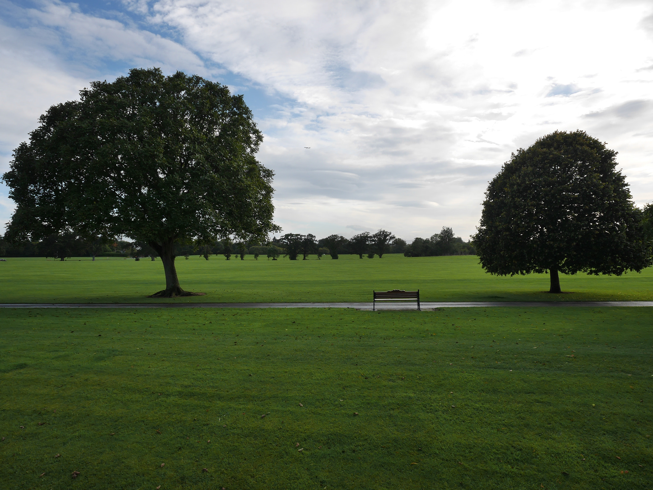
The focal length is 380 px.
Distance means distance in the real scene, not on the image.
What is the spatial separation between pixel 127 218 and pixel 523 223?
2497 cm

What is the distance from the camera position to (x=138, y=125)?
2264cm

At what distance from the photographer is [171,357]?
10.2 metres

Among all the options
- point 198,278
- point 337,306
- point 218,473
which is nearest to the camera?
point 218,473

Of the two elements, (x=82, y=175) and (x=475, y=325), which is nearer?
(x=475, y=325)

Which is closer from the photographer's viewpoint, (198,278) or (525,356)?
(525,356)

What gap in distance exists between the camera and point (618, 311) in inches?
714

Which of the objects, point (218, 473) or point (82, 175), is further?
point (82, 175)

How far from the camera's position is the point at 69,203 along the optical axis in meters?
22.6

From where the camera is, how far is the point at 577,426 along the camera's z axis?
622 centimetres

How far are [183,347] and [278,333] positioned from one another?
3.25 m

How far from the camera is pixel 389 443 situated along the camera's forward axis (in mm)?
5754

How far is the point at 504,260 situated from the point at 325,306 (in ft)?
45.8

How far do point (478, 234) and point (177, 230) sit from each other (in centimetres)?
2172

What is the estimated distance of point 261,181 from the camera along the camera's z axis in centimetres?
2888

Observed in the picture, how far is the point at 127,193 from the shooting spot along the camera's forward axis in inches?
934

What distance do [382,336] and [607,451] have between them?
7493mm

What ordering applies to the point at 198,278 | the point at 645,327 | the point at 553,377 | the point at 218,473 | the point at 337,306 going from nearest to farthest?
the point at 218,473 < the point at 553,377 < the point at 645,327 < the point at 337,306 < the point at 198,278

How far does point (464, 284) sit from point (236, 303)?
23.8m

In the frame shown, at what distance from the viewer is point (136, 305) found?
2239cm

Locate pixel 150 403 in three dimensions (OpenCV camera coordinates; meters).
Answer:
(-3.32, 2.99, 7.21)

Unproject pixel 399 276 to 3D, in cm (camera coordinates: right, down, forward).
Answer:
(1040, 444, 5475)

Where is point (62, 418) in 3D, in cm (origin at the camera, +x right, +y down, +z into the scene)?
(-456, 300, 664)
